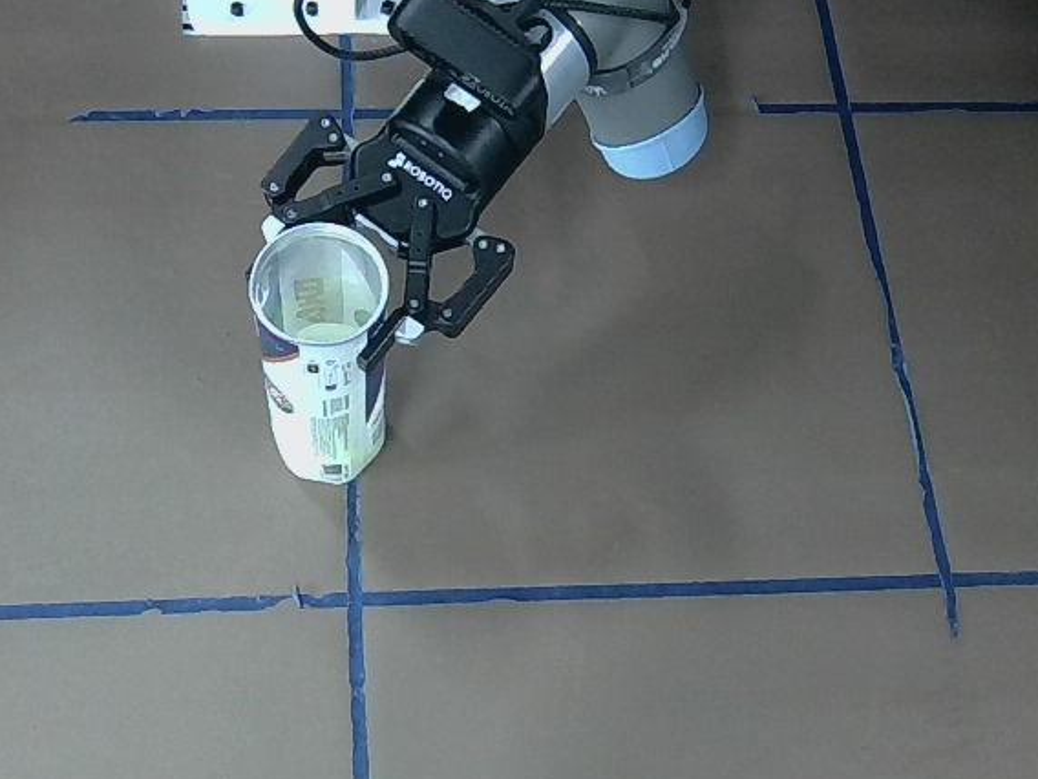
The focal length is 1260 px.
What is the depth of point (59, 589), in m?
0.83
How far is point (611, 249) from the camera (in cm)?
95.7
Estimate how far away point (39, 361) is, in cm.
89.5
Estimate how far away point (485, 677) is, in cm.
81.6
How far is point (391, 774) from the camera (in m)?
0.79
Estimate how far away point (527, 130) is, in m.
0.71
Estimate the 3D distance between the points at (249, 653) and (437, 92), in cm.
37.1
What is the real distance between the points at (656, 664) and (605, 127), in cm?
35.1
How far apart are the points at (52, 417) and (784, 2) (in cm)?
69.0
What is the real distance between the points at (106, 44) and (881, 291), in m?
0.64
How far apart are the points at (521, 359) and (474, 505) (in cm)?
12.1
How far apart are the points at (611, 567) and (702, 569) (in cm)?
6.3
